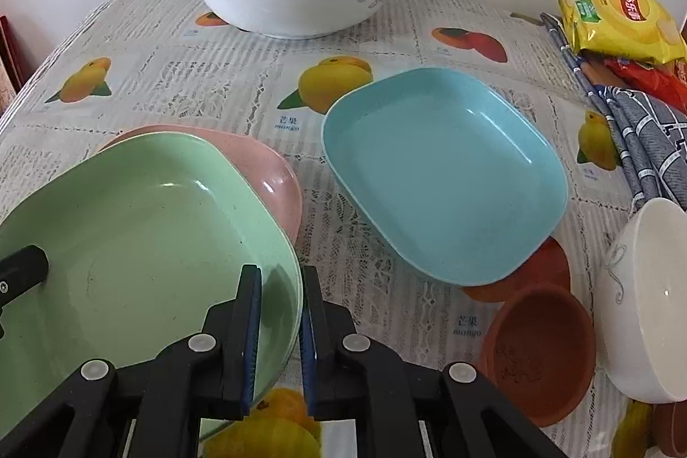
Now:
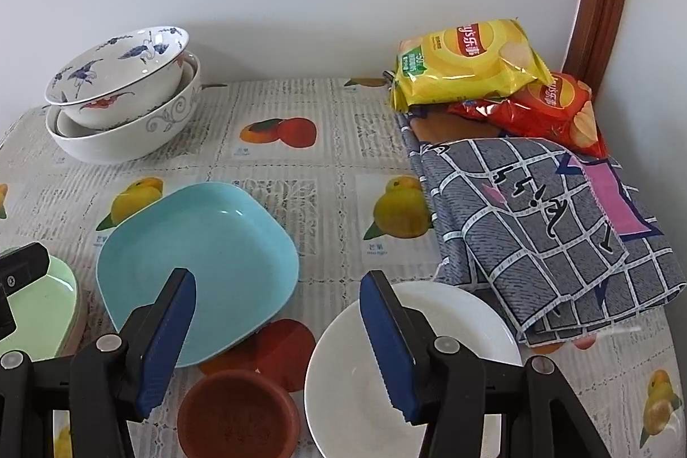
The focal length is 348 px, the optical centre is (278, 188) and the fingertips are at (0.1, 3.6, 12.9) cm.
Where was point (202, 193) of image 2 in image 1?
[435, 79]
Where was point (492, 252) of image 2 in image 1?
out of view
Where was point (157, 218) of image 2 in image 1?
[383, 98]
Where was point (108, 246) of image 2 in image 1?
[329, 120]
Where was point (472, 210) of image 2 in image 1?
[668, 152]
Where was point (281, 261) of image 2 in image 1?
[551, 174]
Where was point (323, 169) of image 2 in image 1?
[530, 86]
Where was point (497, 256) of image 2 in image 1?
out of view
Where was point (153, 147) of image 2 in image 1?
[342, 25]
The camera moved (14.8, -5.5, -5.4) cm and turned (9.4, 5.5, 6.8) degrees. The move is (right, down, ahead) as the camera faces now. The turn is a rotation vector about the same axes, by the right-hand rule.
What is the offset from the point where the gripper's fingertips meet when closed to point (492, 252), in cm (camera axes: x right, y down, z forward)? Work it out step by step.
Same point in image 1: out of view, so can't triangulate
Depth ≈ 19.5 cm
Right of the camera ≈ 14.1 cm
Down from the camera ≈ 4.2 cm
From the fingertips = (right, down, depth) - fingertips = (14.1, 4.2, 19.5) - (0.1, 3.6, 12.9) = (14.0, 0.6, 6.6) cm
Would closing now pinch that exact spot? no
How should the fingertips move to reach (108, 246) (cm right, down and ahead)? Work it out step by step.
Same point in image 1: (329, 120)
Lens distortion: too large to triangulate
Depth ≈ 25.9 cm
Right of the camera ≈ -13.9 cm
Down from the camera ≈ 4.7 cm
From the fingertips = (right, down, depth) - fingertips = (-13.9, 4.7, 25.9) - (0.1, 3.6, 12.9) = (-14.0, 1.1, 13.0) cm
Would closing now pinch that exact spot? no
